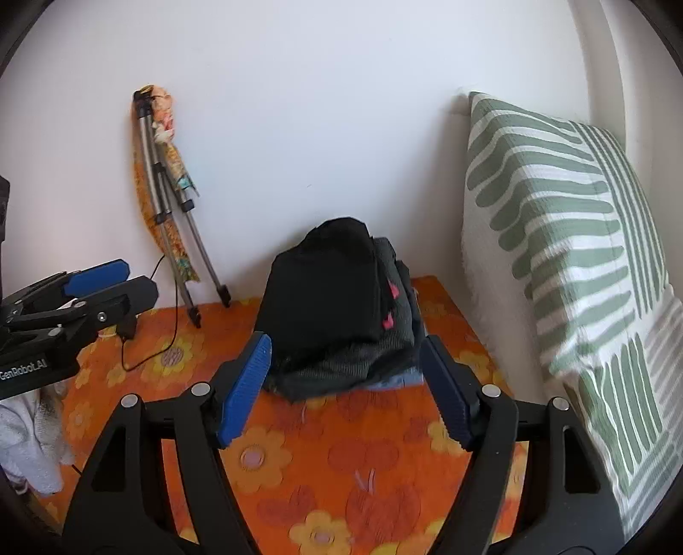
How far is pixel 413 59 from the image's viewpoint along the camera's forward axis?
36.9cm

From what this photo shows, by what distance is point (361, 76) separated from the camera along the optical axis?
0.385 m

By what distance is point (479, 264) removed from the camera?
43.2 centimetres

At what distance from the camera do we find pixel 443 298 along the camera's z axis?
20.88 inches

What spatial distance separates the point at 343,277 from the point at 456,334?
0.782 ft

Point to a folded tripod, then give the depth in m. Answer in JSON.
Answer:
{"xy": [158, 192], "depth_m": 0.378}

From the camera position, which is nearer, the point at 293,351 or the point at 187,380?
the point at 293,351

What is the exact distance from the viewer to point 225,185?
1.501ft

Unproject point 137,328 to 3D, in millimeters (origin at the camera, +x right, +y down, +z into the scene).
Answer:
(-518, 146, 505)

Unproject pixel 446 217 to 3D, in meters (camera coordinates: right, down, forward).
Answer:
(0.221, -0.114, 0.531)

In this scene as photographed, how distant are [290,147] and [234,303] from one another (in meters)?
0.363

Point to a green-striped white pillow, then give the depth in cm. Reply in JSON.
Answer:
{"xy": [567, 240], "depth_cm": 28.6}

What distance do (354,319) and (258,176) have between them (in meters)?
0.332

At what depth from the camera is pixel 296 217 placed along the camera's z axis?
50.3cm

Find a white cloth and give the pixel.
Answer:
(30, 443)

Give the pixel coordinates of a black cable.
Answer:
(176,322)

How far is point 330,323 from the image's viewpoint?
0.298 metres

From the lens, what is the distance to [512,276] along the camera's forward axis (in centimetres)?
37.3

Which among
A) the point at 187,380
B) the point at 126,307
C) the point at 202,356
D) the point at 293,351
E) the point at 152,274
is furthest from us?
the point at 152,274

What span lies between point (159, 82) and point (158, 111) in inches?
4.41

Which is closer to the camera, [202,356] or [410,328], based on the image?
[410,328]
